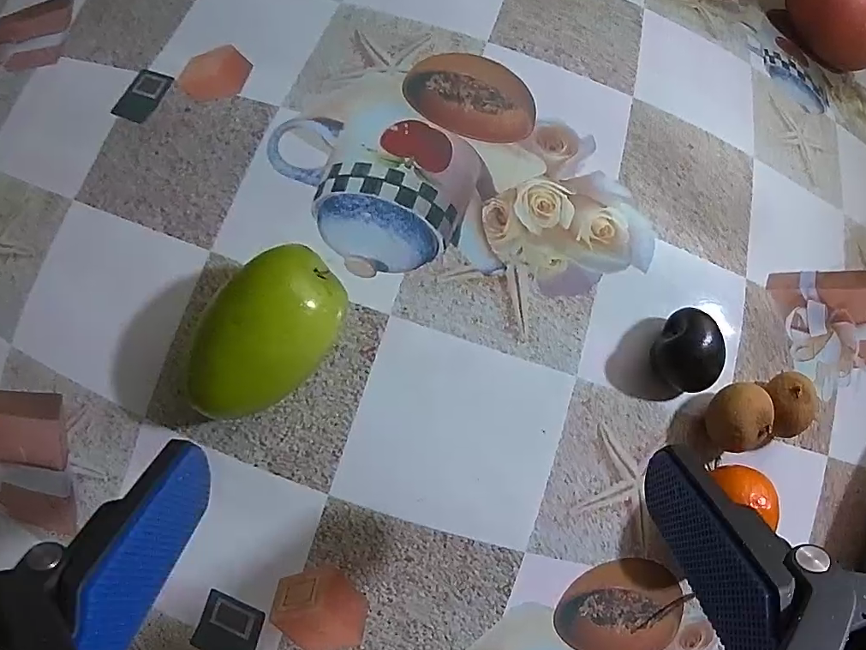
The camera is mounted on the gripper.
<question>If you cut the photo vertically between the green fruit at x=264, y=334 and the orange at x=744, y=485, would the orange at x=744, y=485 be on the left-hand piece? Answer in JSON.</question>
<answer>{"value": "no"}</answer>
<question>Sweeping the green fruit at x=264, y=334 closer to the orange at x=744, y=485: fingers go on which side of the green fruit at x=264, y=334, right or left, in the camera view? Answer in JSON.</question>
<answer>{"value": "left"}</answer>
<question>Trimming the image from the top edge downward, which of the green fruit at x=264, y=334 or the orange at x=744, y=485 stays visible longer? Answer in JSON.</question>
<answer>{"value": "the orange"}</answer>
